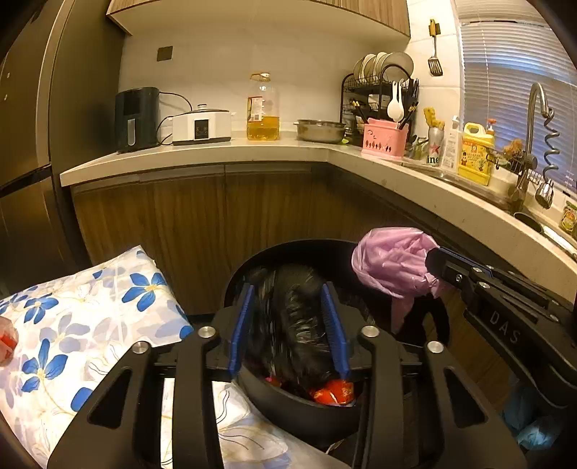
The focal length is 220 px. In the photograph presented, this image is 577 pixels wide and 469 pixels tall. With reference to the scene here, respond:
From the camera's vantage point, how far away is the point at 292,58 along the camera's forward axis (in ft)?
3.237

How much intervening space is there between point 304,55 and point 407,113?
2.717 ft

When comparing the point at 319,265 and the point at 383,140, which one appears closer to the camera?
the point at 319,265

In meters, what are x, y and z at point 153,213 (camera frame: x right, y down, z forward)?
(-0.457, -0.076, 0.661)

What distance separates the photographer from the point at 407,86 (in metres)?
0.823

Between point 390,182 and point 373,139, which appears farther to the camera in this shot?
point 373,139

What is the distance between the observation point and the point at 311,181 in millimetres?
771

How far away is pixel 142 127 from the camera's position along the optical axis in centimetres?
75.4

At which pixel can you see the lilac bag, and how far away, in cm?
[389, 260], 15.7 cm

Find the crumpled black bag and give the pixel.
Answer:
(292, 316)

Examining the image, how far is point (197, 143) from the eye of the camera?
800mm

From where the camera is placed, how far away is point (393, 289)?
0.156 meters

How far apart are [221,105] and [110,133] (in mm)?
640

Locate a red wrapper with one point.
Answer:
(5, 343)

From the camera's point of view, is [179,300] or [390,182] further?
[179,300]

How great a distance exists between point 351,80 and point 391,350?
4.655 feet

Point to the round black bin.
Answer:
(288,248)

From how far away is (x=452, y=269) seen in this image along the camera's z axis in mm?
115

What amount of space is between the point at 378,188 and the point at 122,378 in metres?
0.573

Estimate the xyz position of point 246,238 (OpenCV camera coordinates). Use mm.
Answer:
(-148, 8, 803)

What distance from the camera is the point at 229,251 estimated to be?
809 mm
